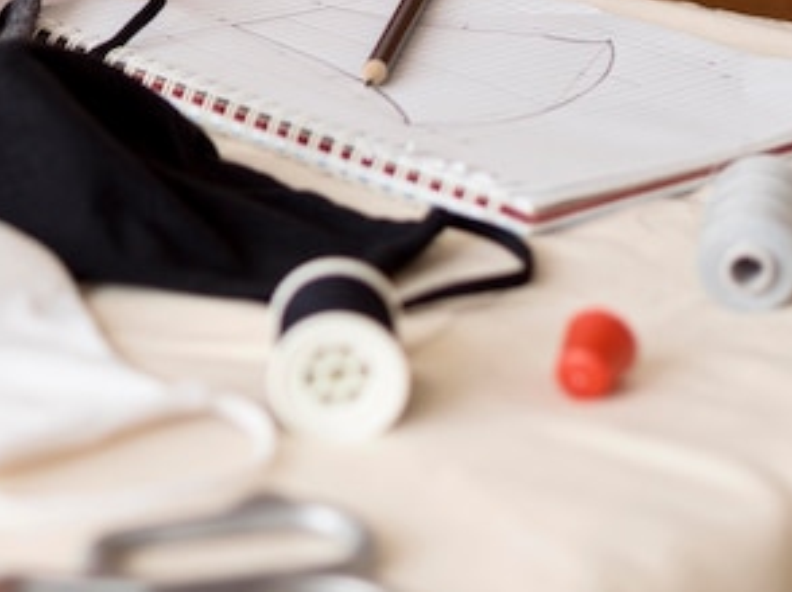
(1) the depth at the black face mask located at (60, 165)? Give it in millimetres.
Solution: about 976 mm
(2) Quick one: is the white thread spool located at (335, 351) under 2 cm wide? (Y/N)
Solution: N
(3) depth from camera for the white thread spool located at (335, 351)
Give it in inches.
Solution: about 35.3 in
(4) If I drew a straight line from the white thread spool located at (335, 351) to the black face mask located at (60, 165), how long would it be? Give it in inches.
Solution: about 4.4 in
